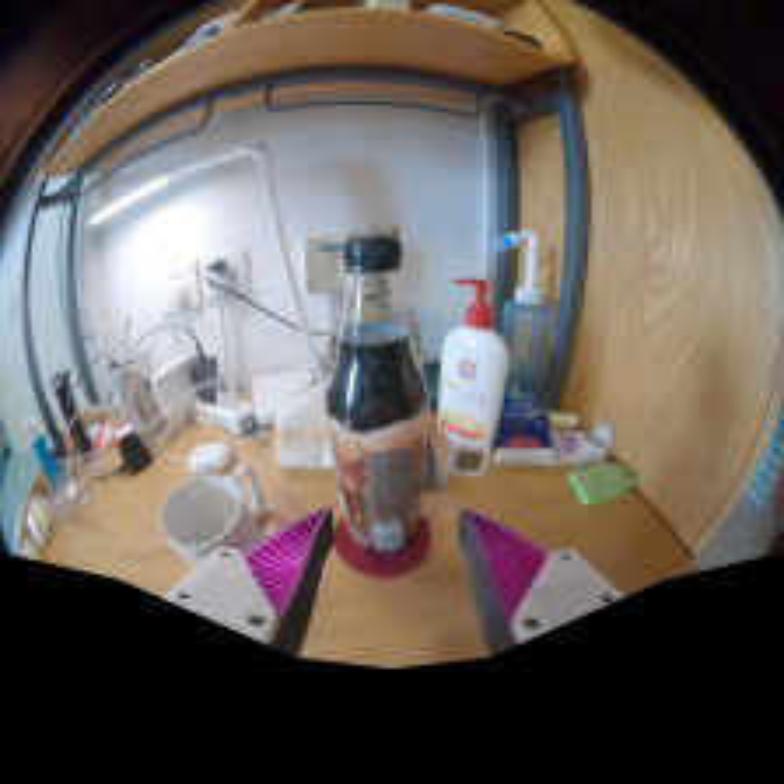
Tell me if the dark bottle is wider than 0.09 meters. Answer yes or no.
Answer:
No.
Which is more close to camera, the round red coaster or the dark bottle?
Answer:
The dark bottle.
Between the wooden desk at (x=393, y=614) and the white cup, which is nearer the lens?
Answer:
The wooden desk.
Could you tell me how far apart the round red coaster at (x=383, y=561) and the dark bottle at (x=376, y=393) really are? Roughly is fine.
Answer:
Approx. 0.16 meters.
